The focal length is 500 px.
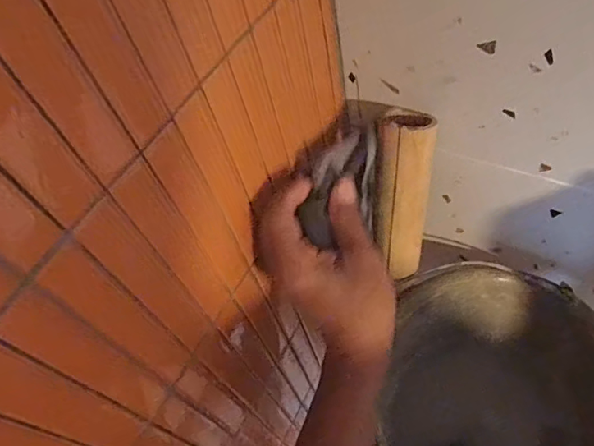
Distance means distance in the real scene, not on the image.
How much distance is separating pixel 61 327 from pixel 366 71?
0.929 feet

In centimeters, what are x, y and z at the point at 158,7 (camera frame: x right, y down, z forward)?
(-5.7, -9.2, 23.7)

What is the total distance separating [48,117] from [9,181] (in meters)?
0.03

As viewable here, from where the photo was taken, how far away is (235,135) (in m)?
0.32

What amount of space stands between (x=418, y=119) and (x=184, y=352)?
9.94 inches

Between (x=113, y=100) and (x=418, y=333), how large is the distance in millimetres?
381

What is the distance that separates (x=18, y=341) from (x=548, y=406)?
1.446ft

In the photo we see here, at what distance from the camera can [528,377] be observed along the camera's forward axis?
459 mm

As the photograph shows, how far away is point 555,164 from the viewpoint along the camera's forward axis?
376mm

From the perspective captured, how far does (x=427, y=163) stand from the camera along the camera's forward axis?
1.286 ft

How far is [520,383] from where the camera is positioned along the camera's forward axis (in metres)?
0.46

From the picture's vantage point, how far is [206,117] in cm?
28.7

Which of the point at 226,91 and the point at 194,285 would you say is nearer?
the point at 226,91

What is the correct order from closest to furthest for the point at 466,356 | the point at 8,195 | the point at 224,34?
the point at 8,195, the point at 224,34, the point at 466,356

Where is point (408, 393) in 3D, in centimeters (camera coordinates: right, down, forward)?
(11.6, 17.5, 48.6)

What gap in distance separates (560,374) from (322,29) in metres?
0.38

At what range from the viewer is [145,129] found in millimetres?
248

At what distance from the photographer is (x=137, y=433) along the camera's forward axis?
320 millimetres

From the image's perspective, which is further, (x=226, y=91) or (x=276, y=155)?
(x=276, y=155)

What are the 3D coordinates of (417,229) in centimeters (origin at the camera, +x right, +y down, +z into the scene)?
(11.0, 0.6, 43.9)

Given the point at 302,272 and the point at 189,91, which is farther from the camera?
the point at 302,272

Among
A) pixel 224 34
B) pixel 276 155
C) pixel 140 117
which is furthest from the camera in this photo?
pixel 276 155

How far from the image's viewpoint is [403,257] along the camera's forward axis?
1.460 ft
